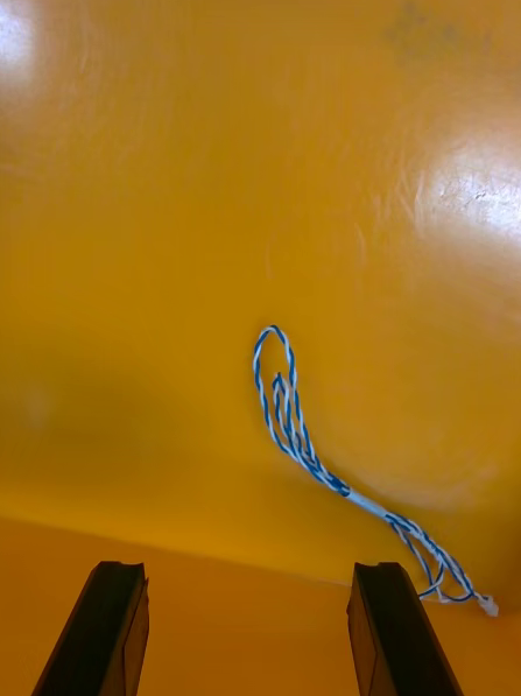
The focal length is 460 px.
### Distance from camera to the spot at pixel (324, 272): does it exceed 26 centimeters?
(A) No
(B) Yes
A

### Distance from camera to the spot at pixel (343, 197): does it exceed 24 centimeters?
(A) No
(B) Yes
A

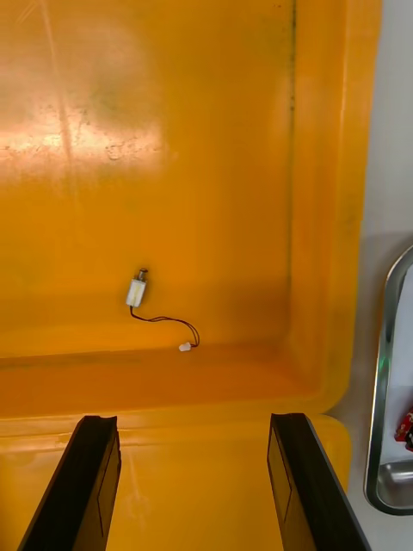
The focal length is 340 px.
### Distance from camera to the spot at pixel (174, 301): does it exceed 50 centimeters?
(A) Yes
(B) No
B

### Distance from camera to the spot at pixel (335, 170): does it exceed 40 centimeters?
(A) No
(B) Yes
A

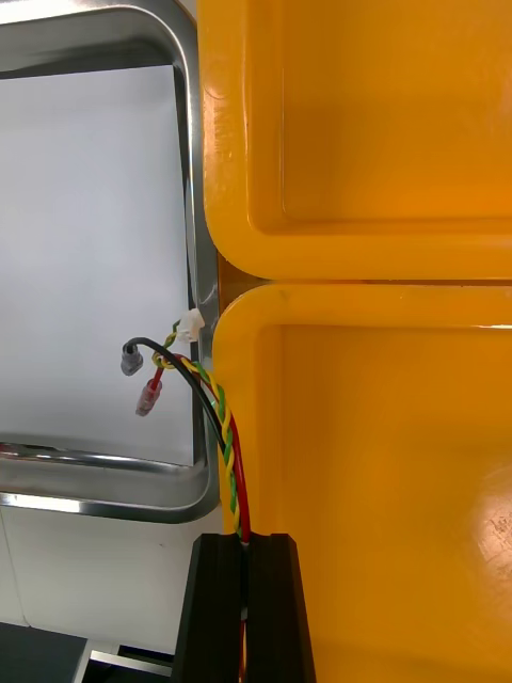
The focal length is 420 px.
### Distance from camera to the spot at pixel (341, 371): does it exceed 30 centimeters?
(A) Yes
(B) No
B

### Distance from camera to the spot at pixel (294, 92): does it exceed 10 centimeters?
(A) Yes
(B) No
A

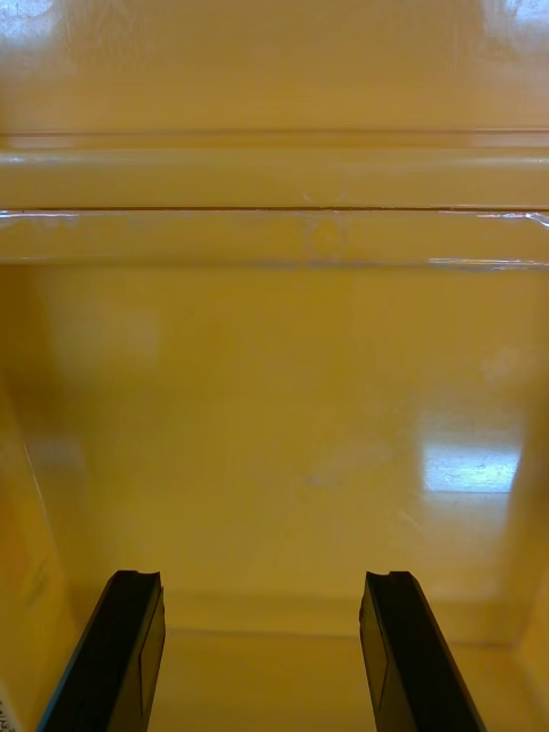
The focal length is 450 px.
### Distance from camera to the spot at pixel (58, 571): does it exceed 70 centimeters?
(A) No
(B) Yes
A

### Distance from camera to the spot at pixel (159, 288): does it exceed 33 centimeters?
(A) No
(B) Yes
A

